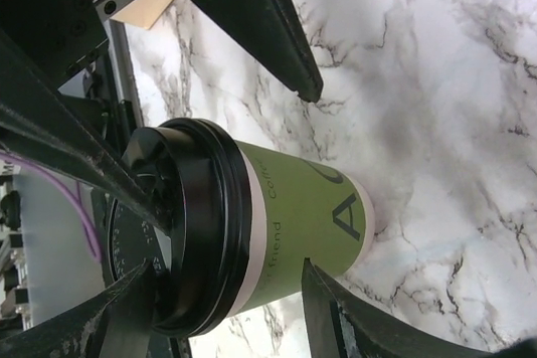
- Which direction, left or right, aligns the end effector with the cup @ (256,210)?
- Right.
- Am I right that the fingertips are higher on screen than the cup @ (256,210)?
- No.
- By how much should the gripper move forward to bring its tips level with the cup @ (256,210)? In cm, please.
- 1.1 centimetres.
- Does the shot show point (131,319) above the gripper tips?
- No.
